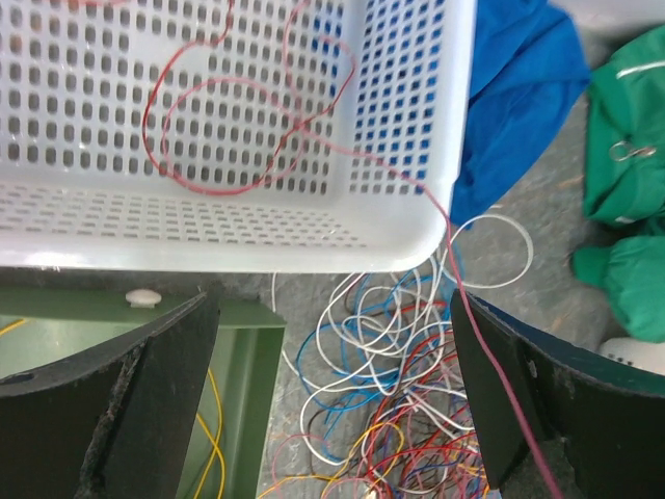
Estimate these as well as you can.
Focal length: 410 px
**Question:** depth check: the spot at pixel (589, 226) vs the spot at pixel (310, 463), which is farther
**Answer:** the spot at pixel (589, 226)

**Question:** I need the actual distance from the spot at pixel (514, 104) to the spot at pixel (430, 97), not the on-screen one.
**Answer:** 18.6 cm

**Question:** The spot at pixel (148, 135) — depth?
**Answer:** 27.8 cm

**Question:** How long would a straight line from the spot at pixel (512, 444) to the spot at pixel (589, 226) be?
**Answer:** 49.4 cm

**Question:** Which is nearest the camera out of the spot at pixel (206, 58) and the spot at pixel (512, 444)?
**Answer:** the spot at pixel (512, 444)

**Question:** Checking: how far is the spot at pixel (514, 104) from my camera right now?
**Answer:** 41.1 cm

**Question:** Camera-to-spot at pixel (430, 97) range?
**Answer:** 27.4 cm

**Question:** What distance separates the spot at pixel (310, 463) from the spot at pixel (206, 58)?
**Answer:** 35.0 cm

